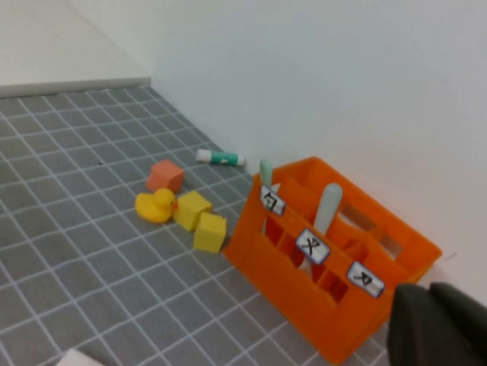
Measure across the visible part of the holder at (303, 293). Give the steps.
Actual size ~ 18.3 cm
Opposite edges: (271, 303), (365, 192)
Size in pixels = sqrt((365 - 271)**2 + (303 - 192)**2) = 145 px
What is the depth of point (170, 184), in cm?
64.6
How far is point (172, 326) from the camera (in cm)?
48.7
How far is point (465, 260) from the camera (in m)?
0.57
